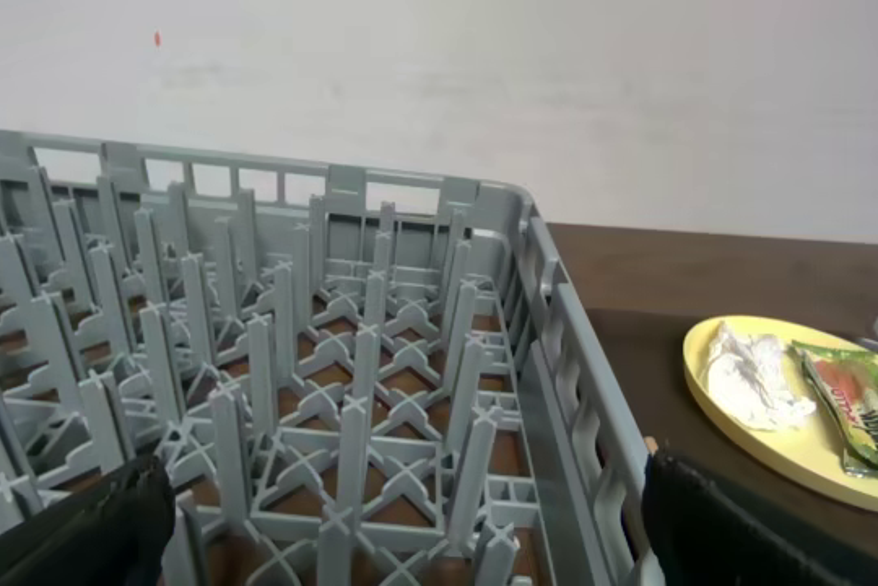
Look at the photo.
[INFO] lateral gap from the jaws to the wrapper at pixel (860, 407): 31.2 cm to the right
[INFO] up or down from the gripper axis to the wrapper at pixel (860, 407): down
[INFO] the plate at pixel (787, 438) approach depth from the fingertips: 19.8 cm
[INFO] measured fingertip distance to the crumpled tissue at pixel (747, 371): 36.6 cm
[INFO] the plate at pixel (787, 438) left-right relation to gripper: right
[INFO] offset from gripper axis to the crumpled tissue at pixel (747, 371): 24.3 cm to the right, 13.9 cm down
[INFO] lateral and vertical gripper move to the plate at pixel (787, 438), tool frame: 25.6 cm to the right, 16.6 cm down
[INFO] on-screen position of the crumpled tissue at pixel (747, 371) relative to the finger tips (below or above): above
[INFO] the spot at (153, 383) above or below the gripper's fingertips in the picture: above
